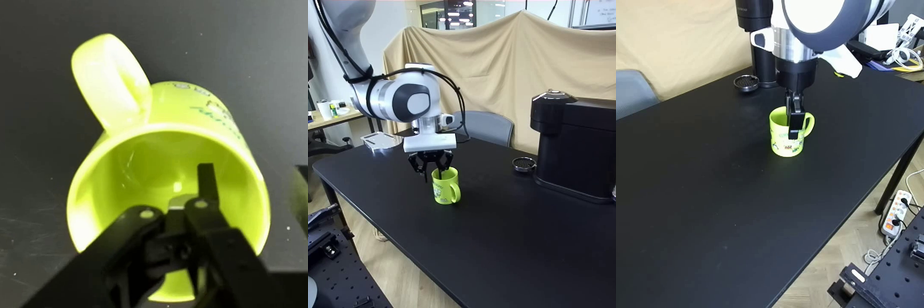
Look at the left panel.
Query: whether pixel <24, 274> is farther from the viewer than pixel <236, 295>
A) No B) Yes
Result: B) Yes
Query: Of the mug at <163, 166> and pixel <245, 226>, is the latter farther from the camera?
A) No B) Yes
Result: A) No
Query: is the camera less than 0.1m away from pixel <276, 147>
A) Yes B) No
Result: B) No
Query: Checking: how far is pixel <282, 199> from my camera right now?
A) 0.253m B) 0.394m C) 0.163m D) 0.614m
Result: A) 0.253m
